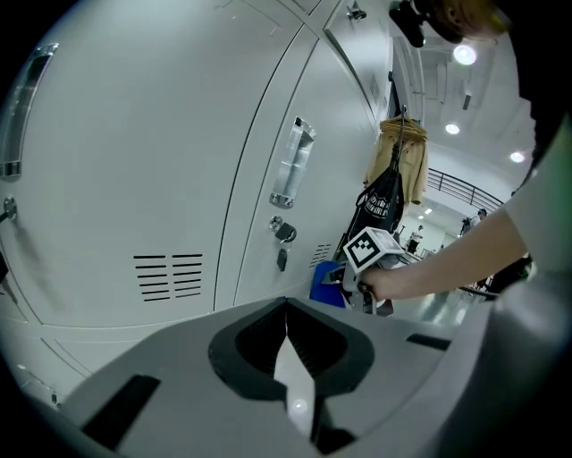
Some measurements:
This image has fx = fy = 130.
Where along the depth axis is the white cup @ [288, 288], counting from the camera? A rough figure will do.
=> I don't see a white cup.
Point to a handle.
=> [292, 165]
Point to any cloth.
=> [323, 284]
